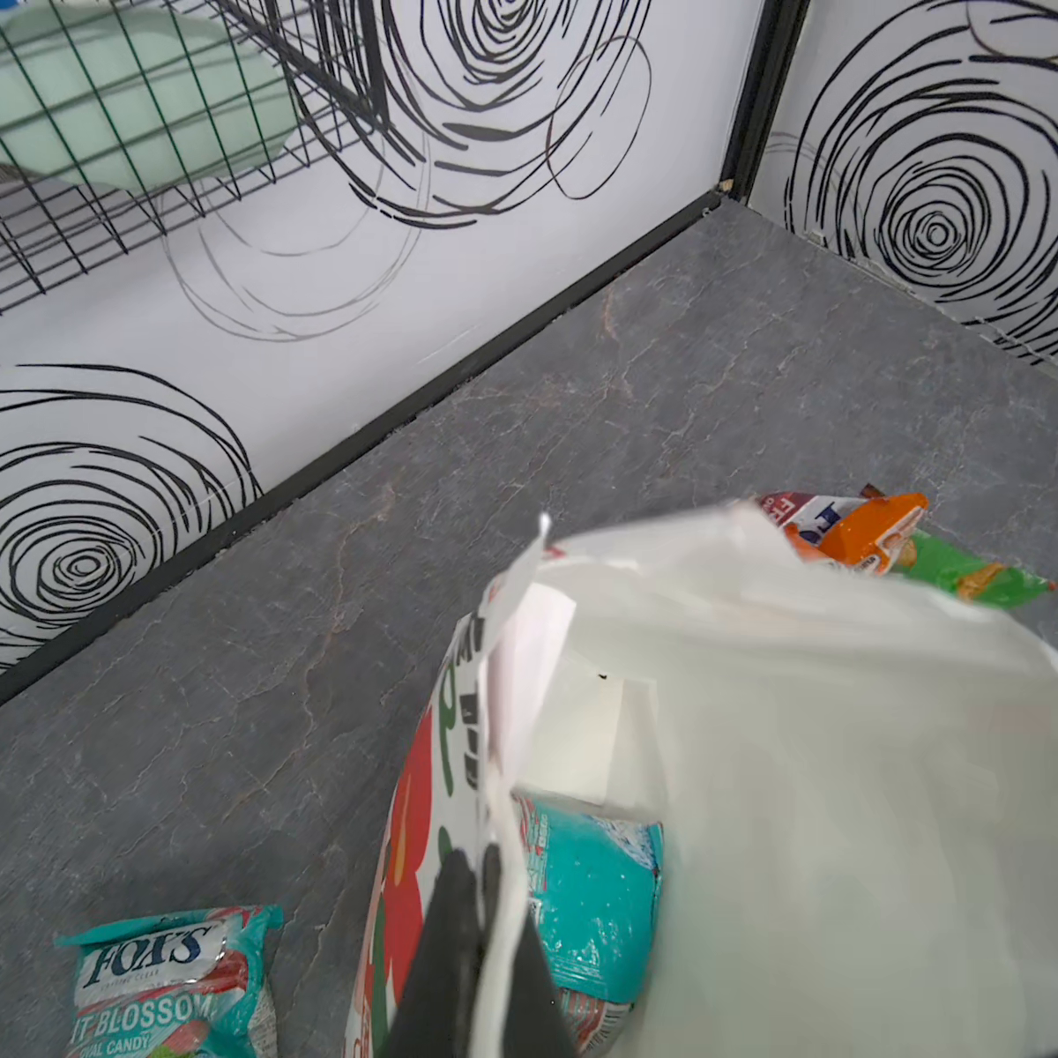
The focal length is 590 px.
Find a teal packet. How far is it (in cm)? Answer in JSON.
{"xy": [172, 982], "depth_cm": 29.8}
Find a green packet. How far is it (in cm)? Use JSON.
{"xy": [936, 563], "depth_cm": 36.3}
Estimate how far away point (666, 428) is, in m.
0.51
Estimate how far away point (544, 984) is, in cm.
6.7
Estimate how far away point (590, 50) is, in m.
0.47
